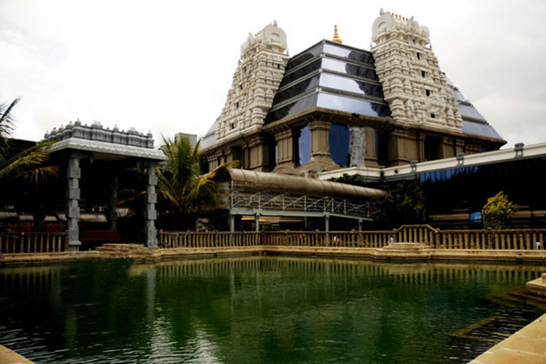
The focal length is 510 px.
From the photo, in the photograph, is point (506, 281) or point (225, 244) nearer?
point (506, 281)

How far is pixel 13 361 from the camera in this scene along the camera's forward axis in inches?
209

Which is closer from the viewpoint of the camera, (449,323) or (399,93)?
(449,323)

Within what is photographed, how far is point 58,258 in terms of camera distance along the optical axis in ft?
68.0

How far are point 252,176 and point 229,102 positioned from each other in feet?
102

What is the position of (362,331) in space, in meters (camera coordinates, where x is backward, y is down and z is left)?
(-7.98, 2.32, -1.40)

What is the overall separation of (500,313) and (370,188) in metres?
30.7

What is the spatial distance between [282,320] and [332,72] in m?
44.4

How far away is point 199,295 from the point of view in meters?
11.9

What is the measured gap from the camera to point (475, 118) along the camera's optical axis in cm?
5956

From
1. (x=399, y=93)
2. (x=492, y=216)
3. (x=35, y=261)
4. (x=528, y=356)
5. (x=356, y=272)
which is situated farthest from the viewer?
(x=399, y=93)

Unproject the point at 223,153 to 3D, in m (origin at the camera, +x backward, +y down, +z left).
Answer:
(-59.72, -3.32, 5.80)

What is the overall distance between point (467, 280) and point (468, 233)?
7002 mm

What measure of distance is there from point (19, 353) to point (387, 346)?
16.1ft

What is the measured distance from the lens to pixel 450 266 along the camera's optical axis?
1809cm

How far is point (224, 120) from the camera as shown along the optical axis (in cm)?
5922

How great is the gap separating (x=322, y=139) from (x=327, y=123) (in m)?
1.65

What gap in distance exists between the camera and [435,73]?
55.2 meters

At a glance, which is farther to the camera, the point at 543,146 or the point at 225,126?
the point at 225,126

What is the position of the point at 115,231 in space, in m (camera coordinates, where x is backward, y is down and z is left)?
(-27.27, 2.62, 8.33)

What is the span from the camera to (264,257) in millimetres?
24219

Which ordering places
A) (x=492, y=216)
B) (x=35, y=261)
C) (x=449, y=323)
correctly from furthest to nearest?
(x=492, y=216), (x=35, y=261), (x=449, y=323)

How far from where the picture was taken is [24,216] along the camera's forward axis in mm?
29391
